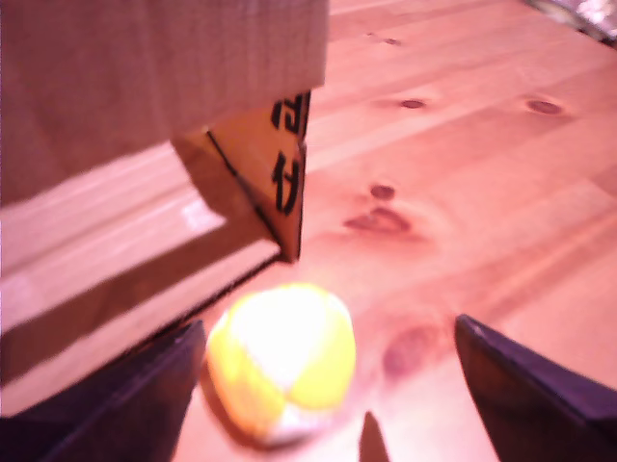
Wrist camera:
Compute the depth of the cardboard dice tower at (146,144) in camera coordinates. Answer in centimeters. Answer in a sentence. Looking through the camera, the cardboard dice tower at (146,144) is about 12.6 cm away.
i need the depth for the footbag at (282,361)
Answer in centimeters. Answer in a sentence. The footbag at (282,361) sits 14.5 cm from the camera.
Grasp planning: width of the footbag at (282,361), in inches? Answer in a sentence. The width across the footbag at (282,361) works out to 2.1 in.
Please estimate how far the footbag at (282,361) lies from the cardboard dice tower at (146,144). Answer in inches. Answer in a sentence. The Euclidean distance from the footbag at (282,361) to the cardboard dice tower at (146,144) measures 3.2 in.
